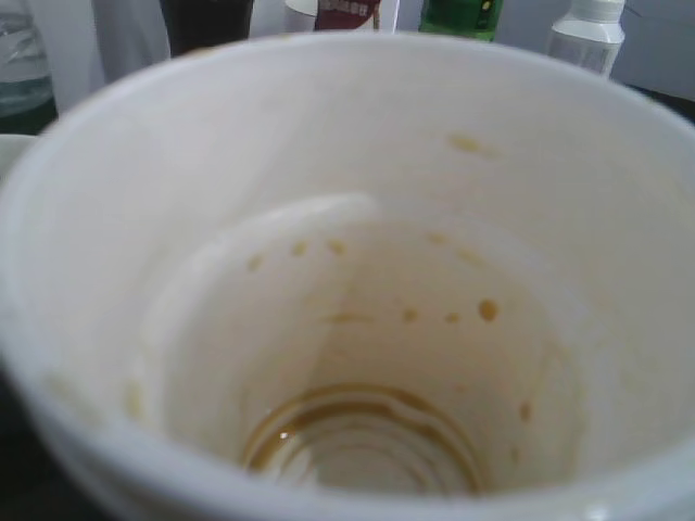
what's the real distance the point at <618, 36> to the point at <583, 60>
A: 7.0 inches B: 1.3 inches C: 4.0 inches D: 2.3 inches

B

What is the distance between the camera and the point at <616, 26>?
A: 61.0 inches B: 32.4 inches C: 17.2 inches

C

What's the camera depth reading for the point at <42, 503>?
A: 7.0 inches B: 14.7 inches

A

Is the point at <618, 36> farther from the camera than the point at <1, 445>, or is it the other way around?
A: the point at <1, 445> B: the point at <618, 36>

B

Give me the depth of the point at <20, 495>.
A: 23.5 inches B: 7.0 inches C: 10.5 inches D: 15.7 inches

B

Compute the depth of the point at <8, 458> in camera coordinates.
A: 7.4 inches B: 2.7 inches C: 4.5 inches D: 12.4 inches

A

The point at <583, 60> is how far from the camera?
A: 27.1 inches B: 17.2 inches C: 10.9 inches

B

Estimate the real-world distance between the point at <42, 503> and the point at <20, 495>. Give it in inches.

0.3 inches

